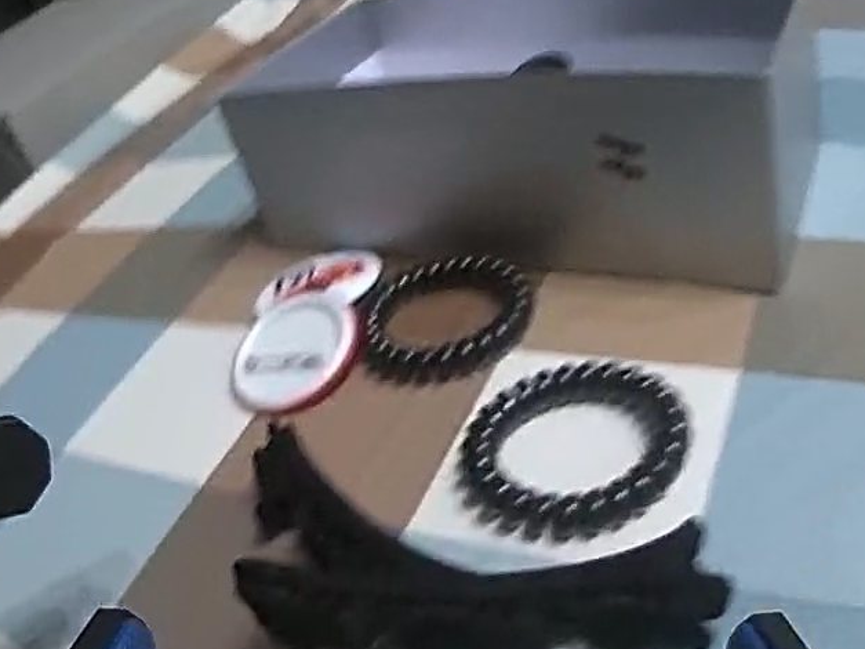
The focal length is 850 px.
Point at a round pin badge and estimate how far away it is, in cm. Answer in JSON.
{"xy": [302, 345], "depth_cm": 24.2}
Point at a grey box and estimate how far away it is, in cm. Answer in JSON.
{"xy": [617, 120], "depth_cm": 20.7}
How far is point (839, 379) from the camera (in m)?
0.190
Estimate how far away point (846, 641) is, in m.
0.141
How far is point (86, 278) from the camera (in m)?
0.340
